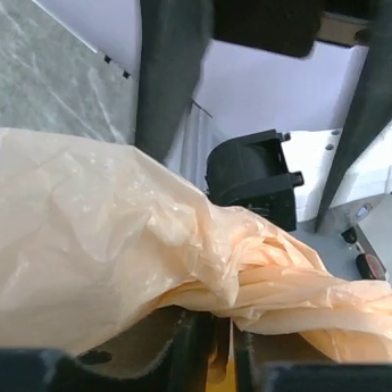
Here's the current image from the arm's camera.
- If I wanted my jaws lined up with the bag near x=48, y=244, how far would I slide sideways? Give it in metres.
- Maybe 0.039 m left.
